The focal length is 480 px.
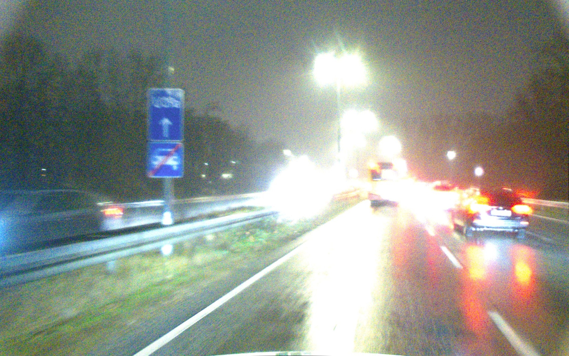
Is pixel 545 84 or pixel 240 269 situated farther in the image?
pixel 545 84

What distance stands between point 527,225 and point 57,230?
12.4 m

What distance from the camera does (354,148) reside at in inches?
1473

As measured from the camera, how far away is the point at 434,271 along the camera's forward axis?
27.8ft

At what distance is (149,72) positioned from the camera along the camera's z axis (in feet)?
28.0

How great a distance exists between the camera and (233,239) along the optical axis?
11214mm

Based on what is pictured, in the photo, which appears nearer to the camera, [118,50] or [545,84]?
[118,50]

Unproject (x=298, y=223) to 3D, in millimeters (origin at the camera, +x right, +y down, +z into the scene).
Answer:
(354, 1661, 17384)

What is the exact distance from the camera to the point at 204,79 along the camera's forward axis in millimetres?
8733

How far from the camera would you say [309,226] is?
16508 millimetres

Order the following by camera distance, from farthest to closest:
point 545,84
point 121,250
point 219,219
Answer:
point 545,84
point 219,219
point 121,250

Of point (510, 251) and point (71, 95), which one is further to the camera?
point (71, 95)

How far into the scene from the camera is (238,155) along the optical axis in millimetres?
8773

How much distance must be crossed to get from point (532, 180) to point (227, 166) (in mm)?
41868

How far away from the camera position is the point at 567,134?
3400 cm

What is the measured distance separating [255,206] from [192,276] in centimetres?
601

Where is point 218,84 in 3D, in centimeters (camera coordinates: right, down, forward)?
(-127, -155, 862)

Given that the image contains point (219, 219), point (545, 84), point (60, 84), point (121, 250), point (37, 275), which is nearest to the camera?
point (37, 275)

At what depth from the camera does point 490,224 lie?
14.3m

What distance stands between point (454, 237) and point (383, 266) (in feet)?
20.3

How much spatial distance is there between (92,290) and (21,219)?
383 centimetres

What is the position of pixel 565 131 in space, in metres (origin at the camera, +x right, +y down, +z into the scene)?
(21.44, -3.19, 37.09)

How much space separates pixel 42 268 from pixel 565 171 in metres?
41.5
